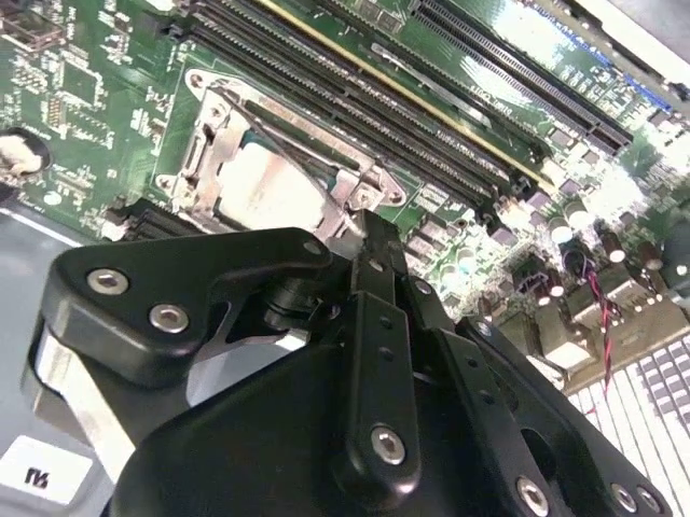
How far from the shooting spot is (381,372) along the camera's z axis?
76 millimetres

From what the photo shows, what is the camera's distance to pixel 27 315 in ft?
0.660

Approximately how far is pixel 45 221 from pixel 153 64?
12.4 cm

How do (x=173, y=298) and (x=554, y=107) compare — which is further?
(x=554, y=107)

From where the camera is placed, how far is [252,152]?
180mm

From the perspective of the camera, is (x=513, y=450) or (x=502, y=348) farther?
(x=502, y=348)

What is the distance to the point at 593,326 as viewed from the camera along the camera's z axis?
0.200 meters

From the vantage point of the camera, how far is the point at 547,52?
14.5 cm

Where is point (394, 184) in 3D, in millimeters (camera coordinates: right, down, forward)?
(22, -31, 187)

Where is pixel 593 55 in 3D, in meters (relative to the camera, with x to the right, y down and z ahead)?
(0.085, -0.068, 0.143)

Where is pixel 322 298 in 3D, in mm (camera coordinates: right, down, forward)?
(-5, 11, 112)

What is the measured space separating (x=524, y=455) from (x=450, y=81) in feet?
0.421

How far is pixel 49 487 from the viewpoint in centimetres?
16.6

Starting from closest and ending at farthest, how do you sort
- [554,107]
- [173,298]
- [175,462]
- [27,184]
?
[175,462], [173,298], [554,107], [27,184]

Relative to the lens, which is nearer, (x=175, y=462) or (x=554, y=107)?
(x=175, y=462)

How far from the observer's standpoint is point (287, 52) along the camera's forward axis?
156mm

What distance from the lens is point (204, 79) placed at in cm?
17.0

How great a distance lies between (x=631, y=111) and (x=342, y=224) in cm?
12.0

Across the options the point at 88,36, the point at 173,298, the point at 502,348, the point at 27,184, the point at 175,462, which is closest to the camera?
the point at 175,462

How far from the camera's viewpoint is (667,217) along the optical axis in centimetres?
17.6

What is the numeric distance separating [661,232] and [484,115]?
0.096 metres

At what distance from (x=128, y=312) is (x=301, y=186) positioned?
12.7 cm

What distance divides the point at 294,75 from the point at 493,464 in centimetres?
14.8
